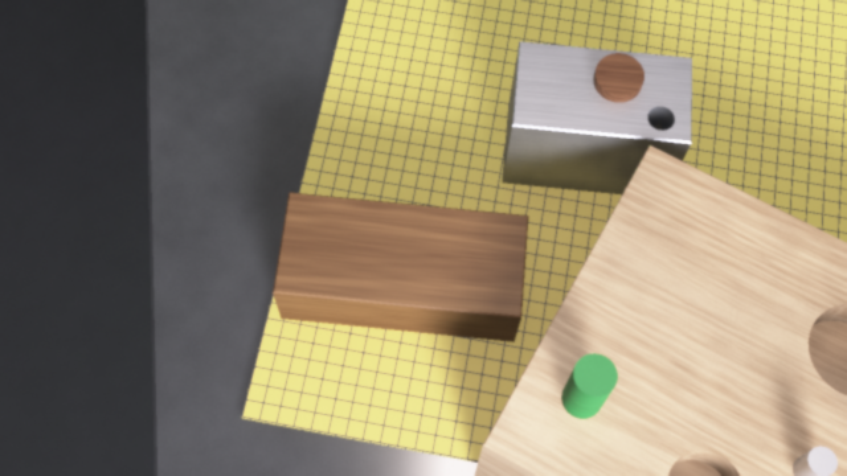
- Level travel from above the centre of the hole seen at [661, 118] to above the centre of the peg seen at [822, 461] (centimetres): 17.9 cm
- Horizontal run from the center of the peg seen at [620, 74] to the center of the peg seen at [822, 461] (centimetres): 20.5 cm
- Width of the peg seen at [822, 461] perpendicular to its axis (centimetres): 1.2 cm
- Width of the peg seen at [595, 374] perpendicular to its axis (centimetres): 1.8 cm
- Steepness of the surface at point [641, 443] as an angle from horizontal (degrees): 0 deg
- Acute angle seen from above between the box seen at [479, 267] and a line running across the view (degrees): 6 deg
